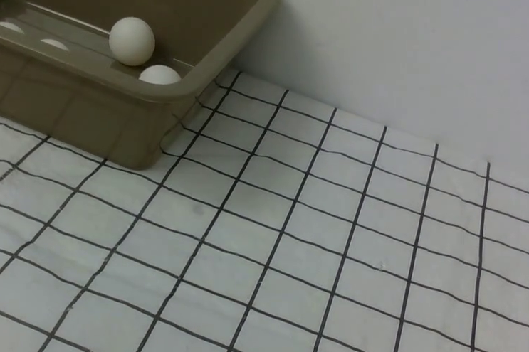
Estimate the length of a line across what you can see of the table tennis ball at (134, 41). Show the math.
Actual span ≈ 4.0 cm
Edges: (109, 41), (154, 41)
Apparent span = 154 - 109 = 45 px
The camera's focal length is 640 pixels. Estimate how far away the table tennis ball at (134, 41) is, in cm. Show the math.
Distance = focal length × actual span / apparent span = 640 × 4.0 / 45 = 56.9 cm
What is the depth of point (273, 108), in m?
0.581
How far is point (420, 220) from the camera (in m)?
0.505
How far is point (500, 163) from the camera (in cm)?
57.6
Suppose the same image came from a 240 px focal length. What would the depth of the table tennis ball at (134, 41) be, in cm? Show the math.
Distance = focal length × actual span / apparent span = 240 × 4.0 / 45 = 21.3 cm
